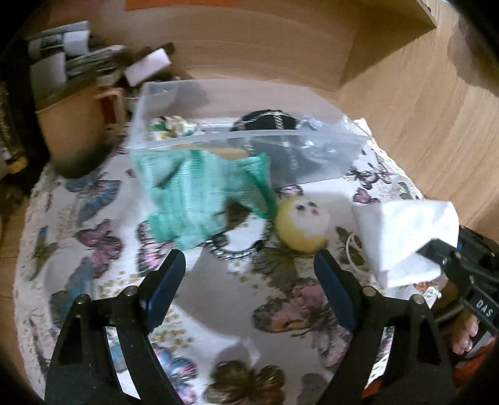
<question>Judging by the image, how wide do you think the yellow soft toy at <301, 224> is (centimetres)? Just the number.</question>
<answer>4.3</answer>
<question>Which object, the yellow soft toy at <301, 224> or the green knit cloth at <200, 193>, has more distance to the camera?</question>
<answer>yellow soft toy</answer>
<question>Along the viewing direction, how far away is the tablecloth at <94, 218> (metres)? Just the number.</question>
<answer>0.136</answer>
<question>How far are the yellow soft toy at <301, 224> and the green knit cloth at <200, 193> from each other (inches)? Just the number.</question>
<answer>3.0</answer>
